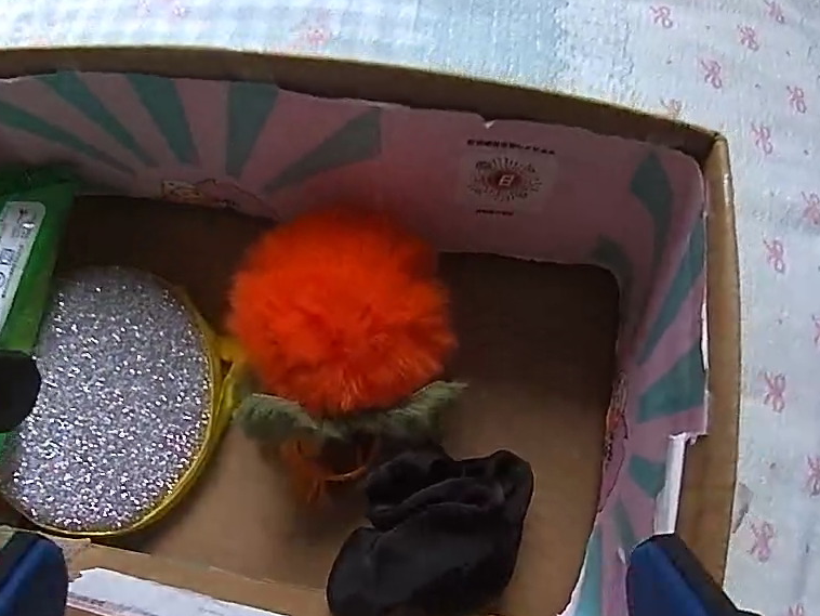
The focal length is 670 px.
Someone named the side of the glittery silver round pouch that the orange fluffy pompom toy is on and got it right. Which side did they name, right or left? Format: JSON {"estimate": "right"}
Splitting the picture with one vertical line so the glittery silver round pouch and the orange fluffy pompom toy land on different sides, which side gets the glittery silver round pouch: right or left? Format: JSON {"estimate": "left"}
